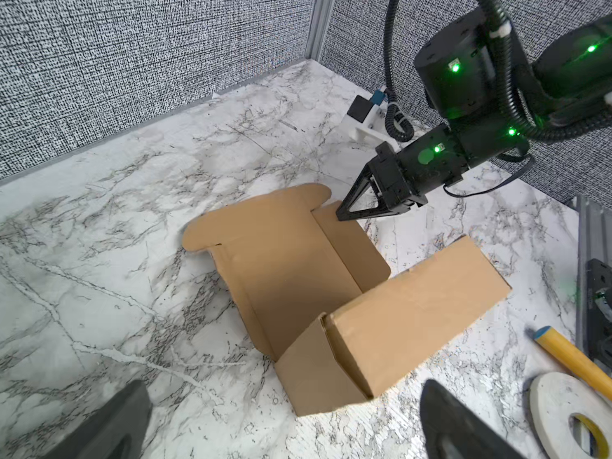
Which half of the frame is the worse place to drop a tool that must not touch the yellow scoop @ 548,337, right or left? Right.
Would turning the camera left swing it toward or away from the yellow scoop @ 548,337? Away from.
